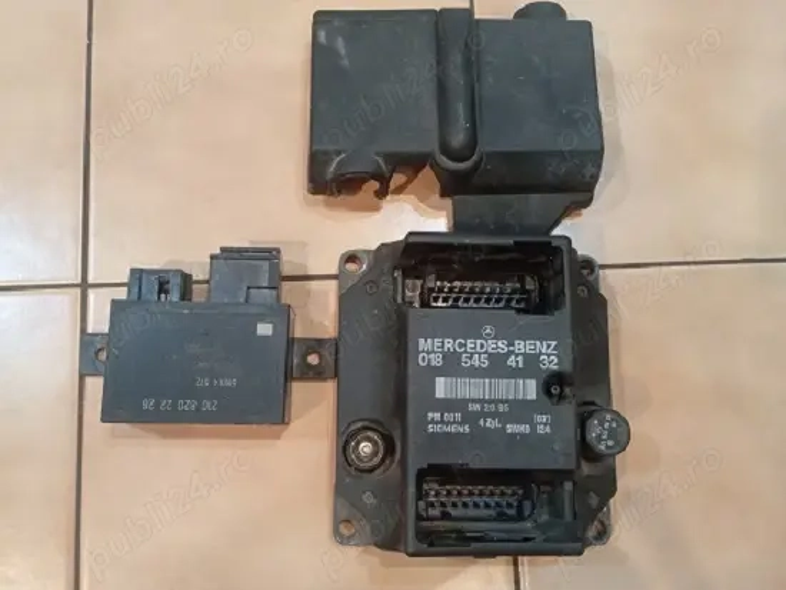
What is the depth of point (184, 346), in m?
0.307
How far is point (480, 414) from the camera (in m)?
0.296
